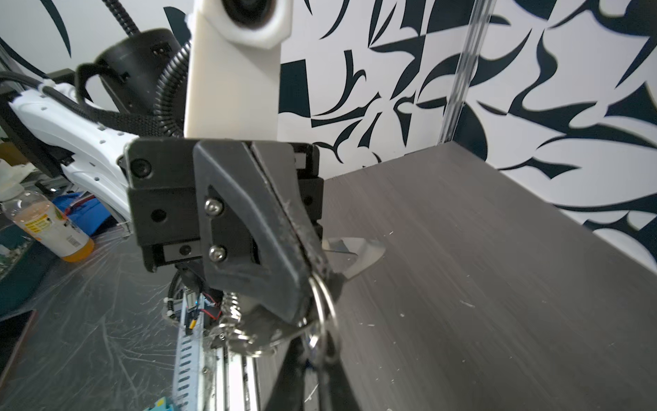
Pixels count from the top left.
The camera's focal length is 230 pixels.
the spot at pixel column 268, row 394 camera range - 34.2 cm.
the spot at pixel column 247, row 85 z-depth - 11.0 cm.
less depth (the spot at pixel column 132, row 161 vs the spot at pixel column 477, row 362) - The spot at pixel column 132, row 161.
measured depth of the spot at pixel column 174, row 159 - 9.5 cm.
the spot at pixel column 289, row 373/the spot at pixel column 179, row 160 closer to camera - The spot at pixel column 289, row 373.
Euclidean the spot at pixel column 174, row 159–the spot at pixel column 268, row 394 - 37.7 cm.
true distance the spot at pixel column 477, row 362 to the spot at pixel column 132, row 161 - 47.4 cm.
